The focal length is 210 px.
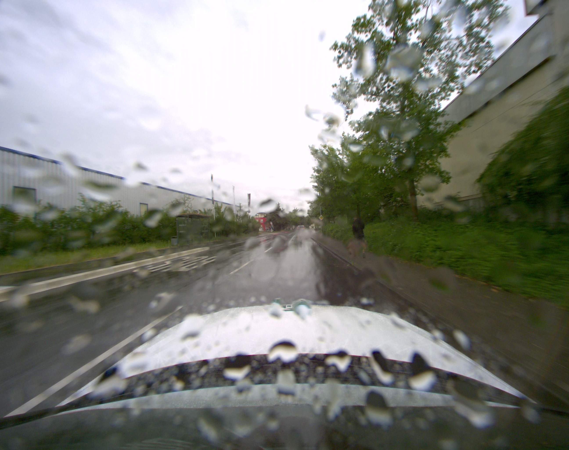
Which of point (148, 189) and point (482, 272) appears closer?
point (482, 272)

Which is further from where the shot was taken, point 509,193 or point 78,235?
point 78,235

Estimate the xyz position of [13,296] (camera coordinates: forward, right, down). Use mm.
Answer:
(5145, -6648, 1727)

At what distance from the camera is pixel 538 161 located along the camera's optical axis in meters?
3.77

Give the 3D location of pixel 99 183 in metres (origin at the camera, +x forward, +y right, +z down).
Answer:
(16.37, -14.53, -3.04)

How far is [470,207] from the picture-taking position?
10605 mm

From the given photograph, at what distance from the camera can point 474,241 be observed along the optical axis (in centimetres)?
628

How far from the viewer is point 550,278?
3.60 metres

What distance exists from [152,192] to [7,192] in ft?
33.1

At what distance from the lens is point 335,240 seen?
19538mm

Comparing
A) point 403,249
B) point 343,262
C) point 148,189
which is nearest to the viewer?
point 403,249

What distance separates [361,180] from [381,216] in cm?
633

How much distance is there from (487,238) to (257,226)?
1496 inches

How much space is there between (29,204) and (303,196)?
89.6ft

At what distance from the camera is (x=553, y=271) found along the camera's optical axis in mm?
3617

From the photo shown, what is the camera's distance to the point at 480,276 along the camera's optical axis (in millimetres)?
4747

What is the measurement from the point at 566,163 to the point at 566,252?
1671 mm

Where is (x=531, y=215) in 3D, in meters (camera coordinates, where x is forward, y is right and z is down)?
(6.69, 7.63, -0.24)

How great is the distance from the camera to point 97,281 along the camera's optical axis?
7.14 meters

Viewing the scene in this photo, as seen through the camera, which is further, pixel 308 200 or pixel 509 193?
pixel 308 200

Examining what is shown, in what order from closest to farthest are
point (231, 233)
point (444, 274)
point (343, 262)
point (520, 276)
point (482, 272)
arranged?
point (520, 276), point (482, 272), point (444, 274), point (343, 262), point (231, 233)

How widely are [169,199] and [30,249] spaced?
14.1 metres

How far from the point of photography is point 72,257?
31.7ft
